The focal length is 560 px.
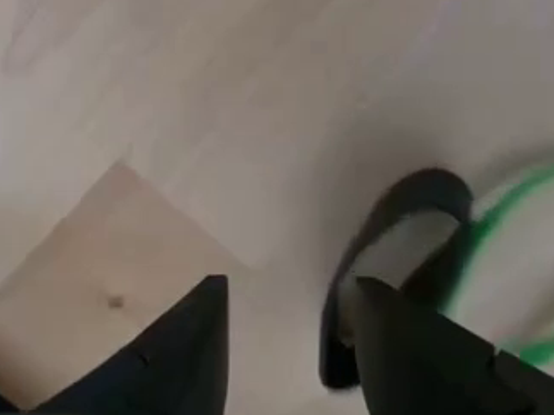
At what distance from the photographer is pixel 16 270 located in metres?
0.16

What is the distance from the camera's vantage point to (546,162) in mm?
128

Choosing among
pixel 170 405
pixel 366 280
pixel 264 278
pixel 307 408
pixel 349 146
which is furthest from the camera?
pixel 307 408

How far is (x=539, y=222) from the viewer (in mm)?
136

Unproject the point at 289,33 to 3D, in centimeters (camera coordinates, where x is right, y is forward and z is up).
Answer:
(0.2, 11.7, 3.7)

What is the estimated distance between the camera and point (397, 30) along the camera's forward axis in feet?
0.38

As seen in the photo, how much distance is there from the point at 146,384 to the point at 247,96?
78 millimetres

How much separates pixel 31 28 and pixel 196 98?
0.132 ft

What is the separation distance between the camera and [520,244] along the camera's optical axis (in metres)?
0.14

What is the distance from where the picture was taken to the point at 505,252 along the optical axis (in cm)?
14.1

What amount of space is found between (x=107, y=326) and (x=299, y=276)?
0.06 m

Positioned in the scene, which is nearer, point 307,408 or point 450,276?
point 450,276

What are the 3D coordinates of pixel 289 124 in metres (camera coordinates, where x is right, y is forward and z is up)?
(0.002, 0.128, 0.019)

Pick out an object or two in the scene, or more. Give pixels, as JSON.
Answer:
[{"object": "black rubber band", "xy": [390, 259]}]

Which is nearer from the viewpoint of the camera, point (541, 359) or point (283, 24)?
point (283, 24)

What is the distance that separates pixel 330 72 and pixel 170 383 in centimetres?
8.0

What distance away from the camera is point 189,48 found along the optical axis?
0.12m

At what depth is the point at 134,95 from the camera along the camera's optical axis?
0.13m
